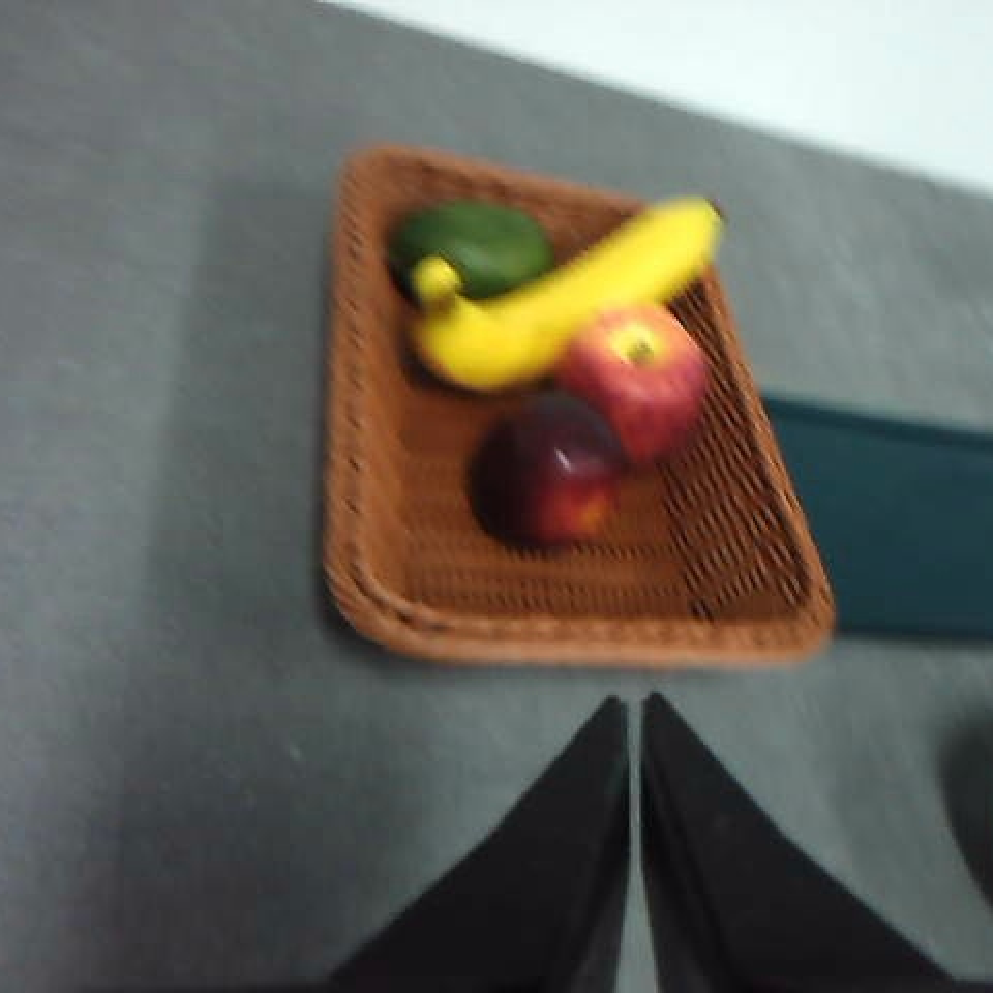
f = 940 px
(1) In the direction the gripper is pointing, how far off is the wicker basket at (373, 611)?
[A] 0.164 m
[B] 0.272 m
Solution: A
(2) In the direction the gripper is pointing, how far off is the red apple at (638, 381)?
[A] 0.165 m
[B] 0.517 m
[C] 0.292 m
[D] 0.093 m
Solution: C
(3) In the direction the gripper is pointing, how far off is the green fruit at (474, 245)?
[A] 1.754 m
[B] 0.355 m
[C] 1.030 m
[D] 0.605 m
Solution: B
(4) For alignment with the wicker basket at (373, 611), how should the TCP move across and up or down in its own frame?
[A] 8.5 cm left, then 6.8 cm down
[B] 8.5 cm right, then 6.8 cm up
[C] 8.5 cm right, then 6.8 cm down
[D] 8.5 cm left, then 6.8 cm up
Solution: A
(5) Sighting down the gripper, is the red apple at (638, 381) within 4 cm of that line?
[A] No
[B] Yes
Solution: B
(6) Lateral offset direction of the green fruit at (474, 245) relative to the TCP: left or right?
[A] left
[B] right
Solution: A
